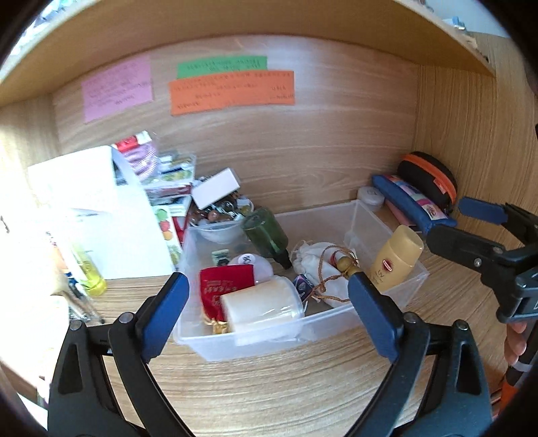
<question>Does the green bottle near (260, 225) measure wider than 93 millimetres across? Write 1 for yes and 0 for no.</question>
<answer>0</answer>
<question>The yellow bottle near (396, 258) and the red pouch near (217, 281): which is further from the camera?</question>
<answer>red pouch</answer>
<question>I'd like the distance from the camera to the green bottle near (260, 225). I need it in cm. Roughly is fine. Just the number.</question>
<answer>23</answer>
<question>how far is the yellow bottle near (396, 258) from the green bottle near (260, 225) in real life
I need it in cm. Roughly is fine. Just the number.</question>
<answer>15</answer>
